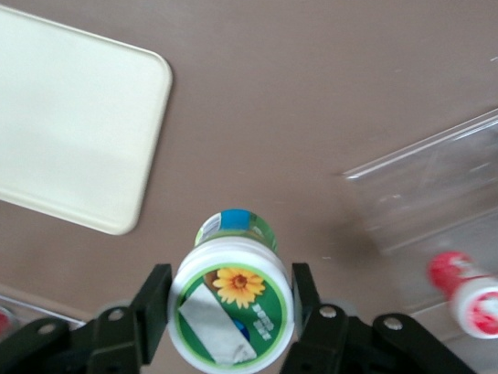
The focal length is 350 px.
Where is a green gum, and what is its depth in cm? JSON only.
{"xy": [230, 303], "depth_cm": 14.1}
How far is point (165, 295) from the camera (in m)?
0.14
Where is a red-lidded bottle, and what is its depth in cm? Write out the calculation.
Pixel: (471, 297)
Edges: (456, 323), (489, 274)
Apparent size = √((489 - 456)² + (323 - 274)²) = 59 px
True size ≈ 5.8 cm
Distance = focal length · true size / apparent size = 350 · 5.8 / 59 = 34.4 cm
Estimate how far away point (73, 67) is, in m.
0.49
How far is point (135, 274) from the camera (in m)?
0.53
